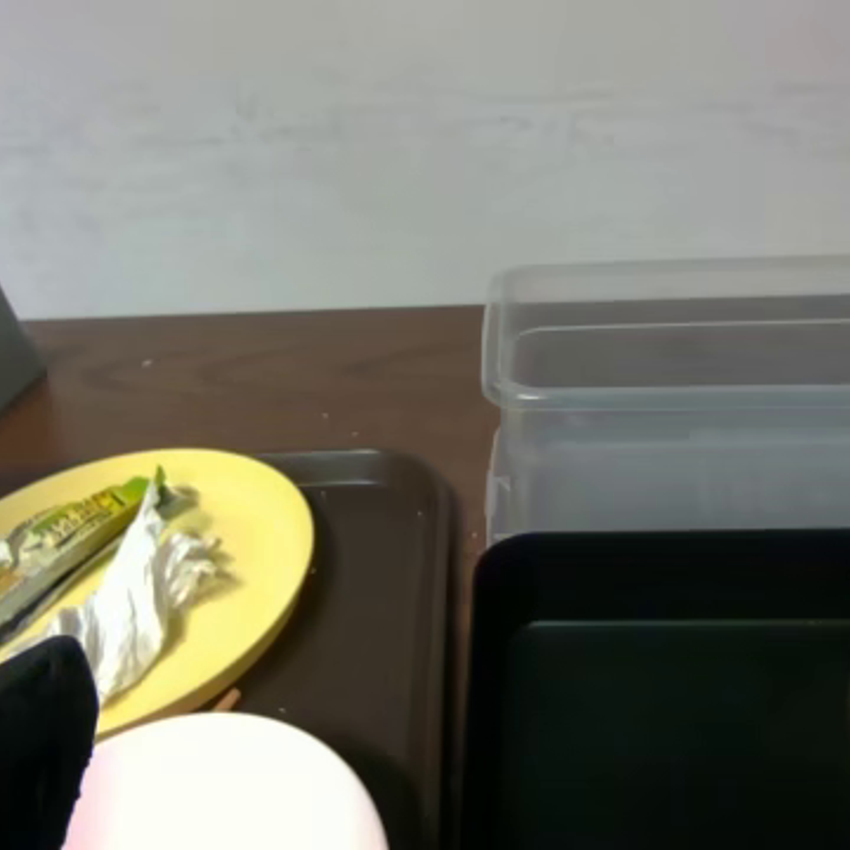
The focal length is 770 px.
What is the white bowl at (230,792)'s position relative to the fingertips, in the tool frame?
I'd say 7 centimetres left, 13 centimetres down and 9 centimetres forward.
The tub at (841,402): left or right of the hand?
Right.
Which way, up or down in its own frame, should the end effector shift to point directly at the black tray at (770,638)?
For pointing at the black tray at (770,638), the required vertical shift in the gripper's own frame is down.
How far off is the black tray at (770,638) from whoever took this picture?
I'd say 30 centimetres.
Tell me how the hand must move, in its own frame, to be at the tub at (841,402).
The hand-frame displacement from the fingertips to the tub at (841,402) is 14 centimetres right, 4 centimetres down and 19 centimetres forward.
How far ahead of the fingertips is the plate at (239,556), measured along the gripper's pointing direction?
I'd say 23 centimetres.
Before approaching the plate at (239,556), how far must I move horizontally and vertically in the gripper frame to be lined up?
To line the gripper up with the plate at (239,556) in its own frame, it should move 10 centimetres left and 14 centimetres down.
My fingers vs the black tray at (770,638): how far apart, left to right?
12 centimetres right.
